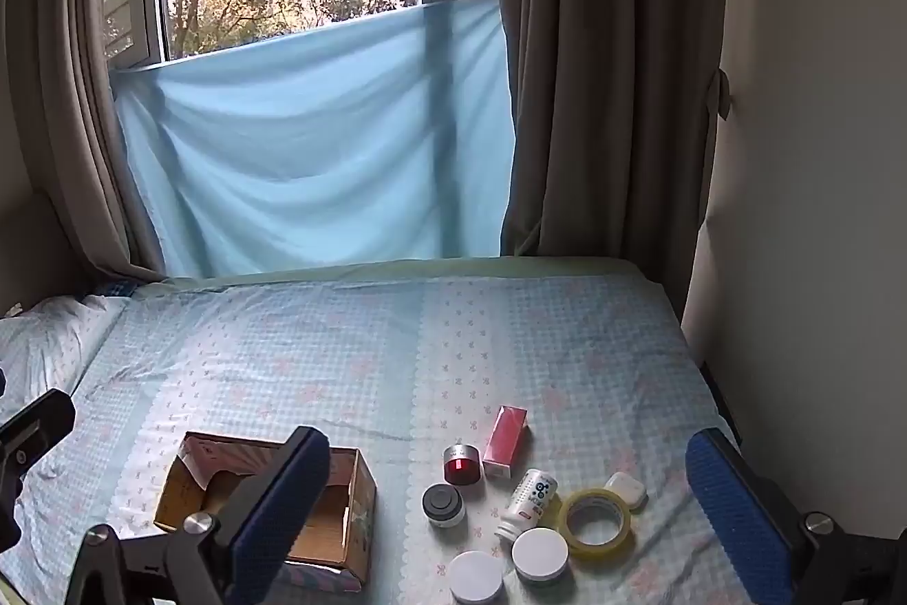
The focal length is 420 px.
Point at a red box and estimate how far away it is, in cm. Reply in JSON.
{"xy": [498, 455], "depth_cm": 58.0}
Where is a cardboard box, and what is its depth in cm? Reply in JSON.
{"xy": [235, 461], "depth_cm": 53.6}
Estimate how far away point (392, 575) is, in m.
0.47
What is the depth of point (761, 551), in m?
0.07
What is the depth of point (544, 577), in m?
0.43
